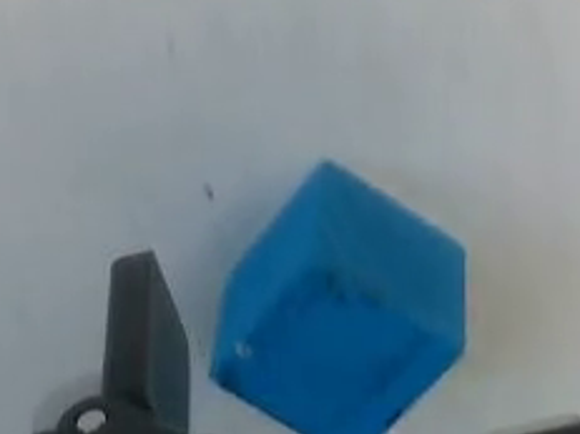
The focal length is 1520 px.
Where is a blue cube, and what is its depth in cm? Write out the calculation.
Location: (345, 302)
Edge pixels: (277, 418), (410, 214)
Span in pixels = √((410 - 277)² + (418 - 214)²) = 244 px
Actual span ≈ 6.8 cm
Distance = focal length × actual span / span in pixels = 1520 × 6.8 / 244 = 42.4 cm
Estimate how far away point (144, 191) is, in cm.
43.1
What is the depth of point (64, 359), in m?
0.472
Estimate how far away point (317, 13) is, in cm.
39.2
